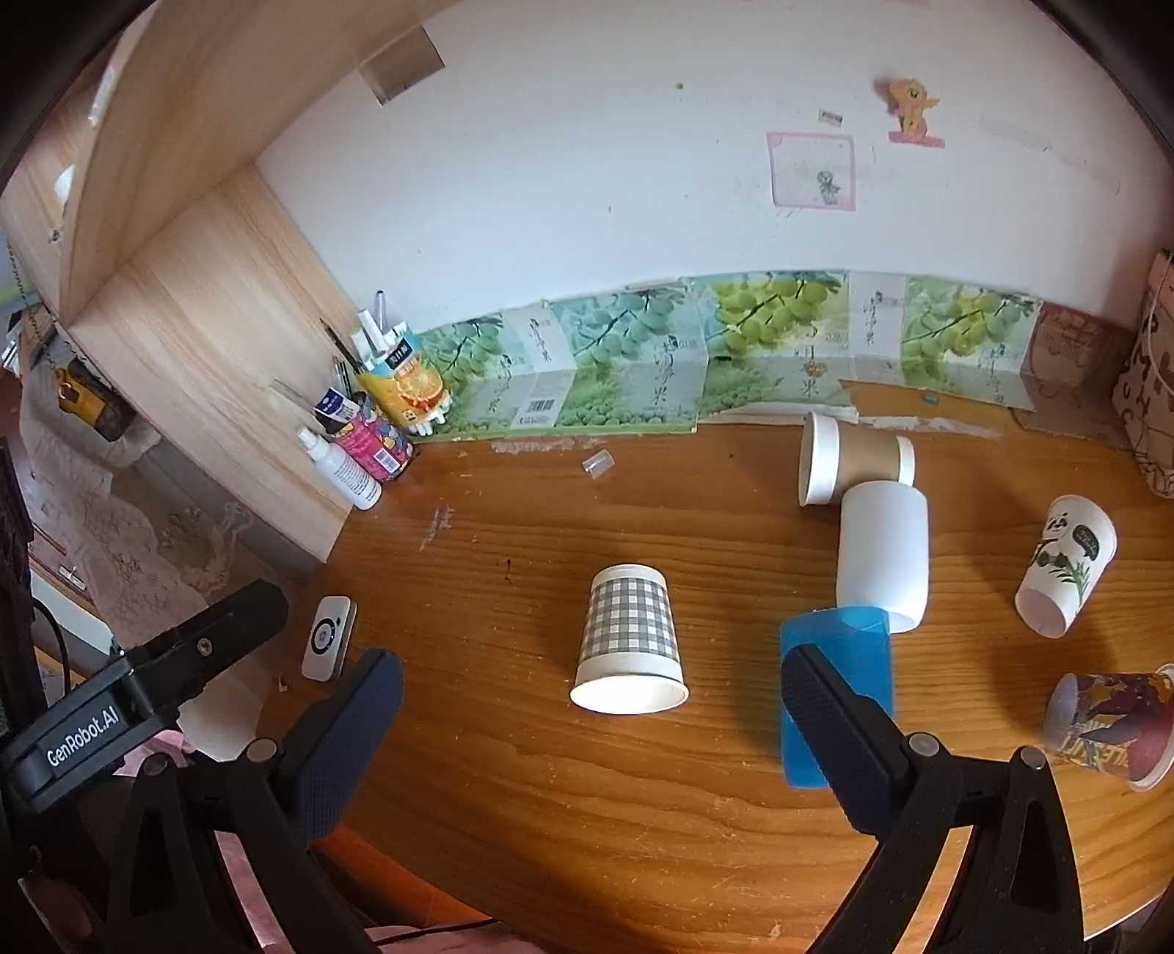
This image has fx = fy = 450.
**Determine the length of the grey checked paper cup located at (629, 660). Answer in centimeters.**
approx. 10 centimeters

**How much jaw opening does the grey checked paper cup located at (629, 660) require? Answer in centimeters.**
approx. 6 centimeters

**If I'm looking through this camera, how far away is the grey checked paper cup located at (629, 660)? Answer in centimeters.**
approx. 25 centimeters

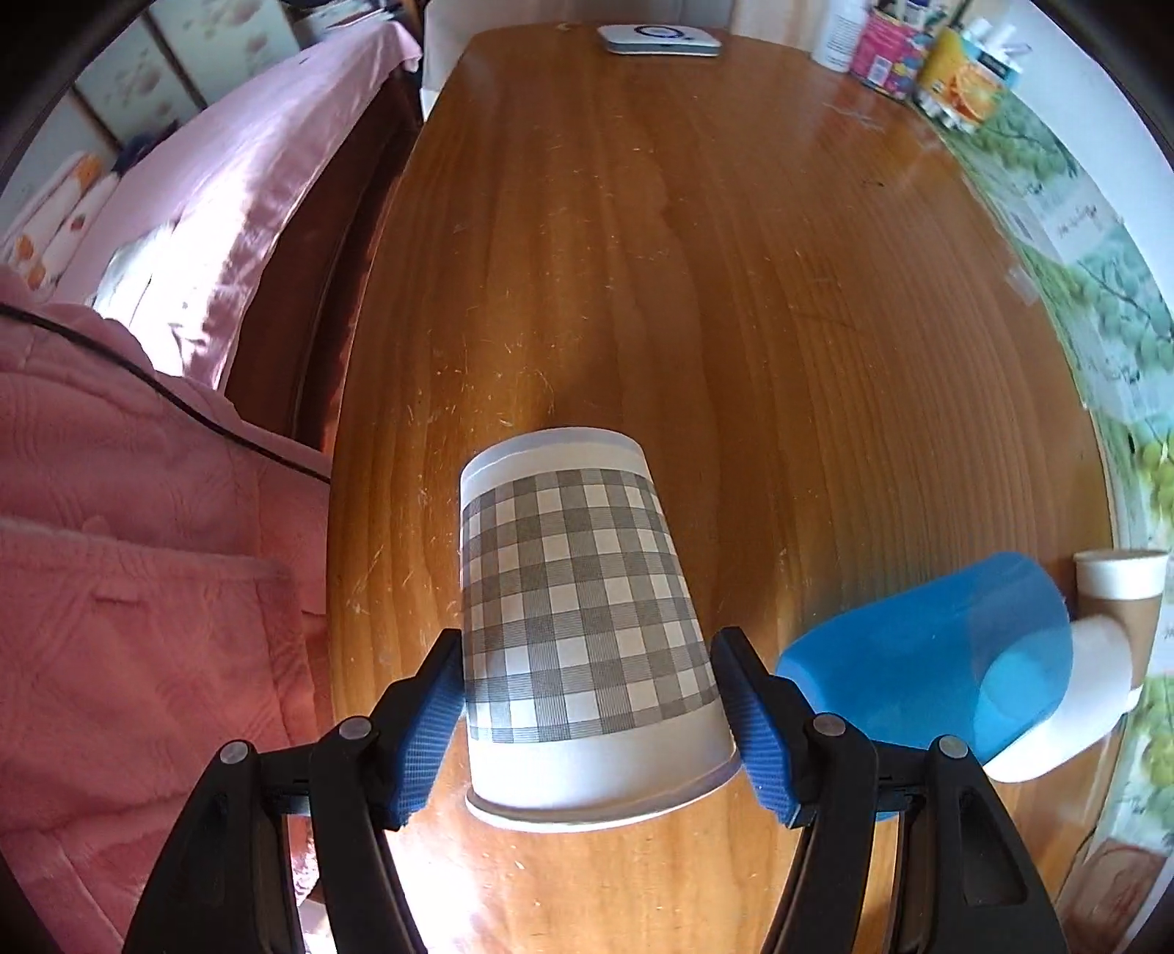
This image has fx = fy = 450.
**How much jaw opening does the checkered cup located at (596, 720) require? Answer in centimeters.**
approx. 5 centimeters

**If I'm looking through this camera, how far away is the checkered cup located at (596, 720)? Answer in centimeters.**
approx. 8 centimeters

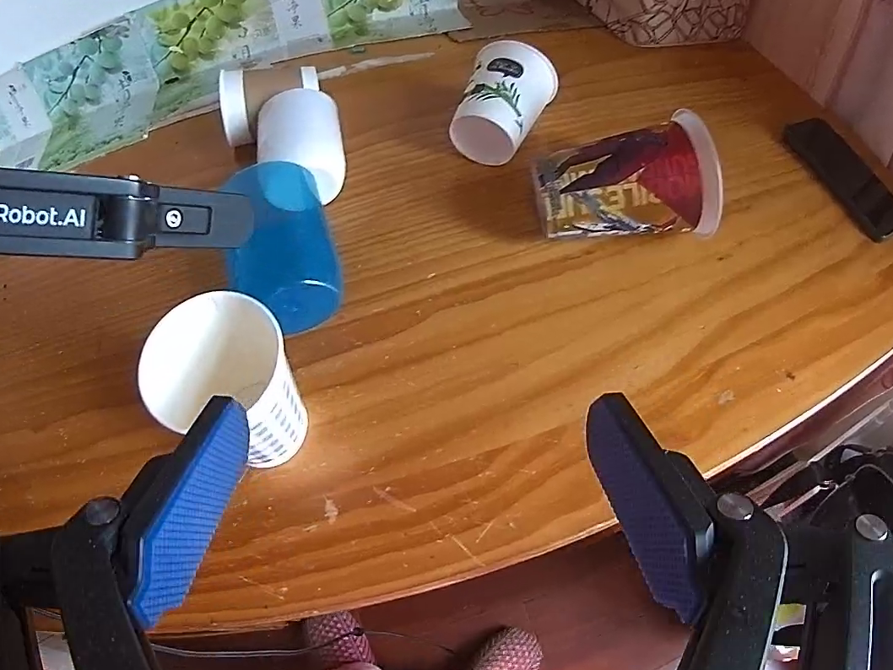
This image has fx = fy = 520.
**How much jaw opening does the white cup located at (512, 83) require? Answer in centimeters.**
approx. 6 centimeters

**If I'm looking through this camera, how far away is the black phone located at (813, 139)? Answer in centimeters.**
approx. 39 centimeters

